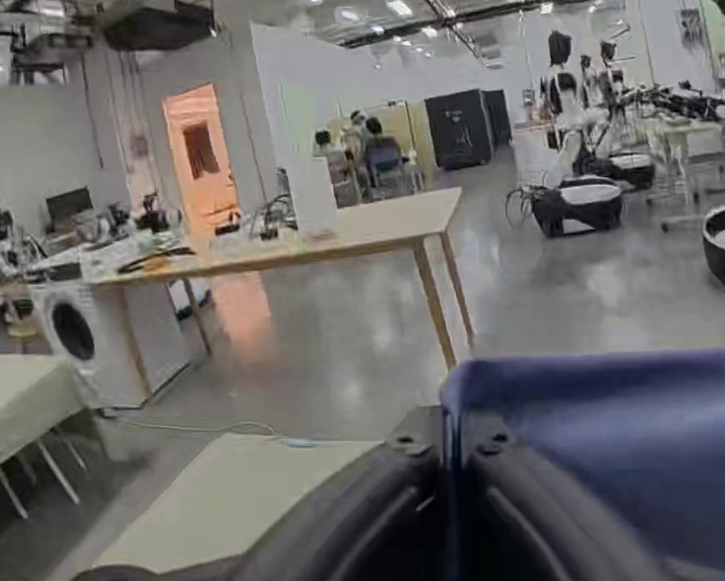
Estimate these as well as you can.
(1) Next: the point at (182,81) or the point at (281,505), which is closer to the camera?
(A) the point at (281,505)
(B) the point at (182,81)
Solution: A
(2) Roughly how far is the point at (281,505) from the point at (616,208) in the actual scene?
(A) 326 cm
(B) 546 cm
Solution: A
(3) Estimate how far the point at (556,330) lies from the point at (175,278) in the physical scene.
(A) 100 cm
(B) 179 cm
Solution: B
